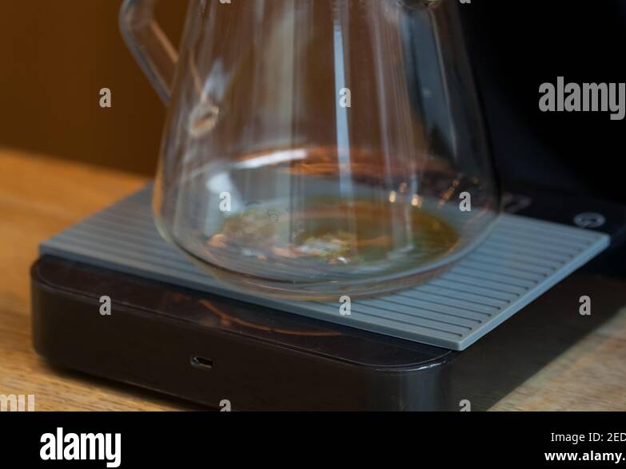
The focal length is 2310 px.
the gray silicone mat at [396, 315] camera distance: 70.9 centimeters
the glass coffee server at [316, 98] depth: 73.1 centimeters
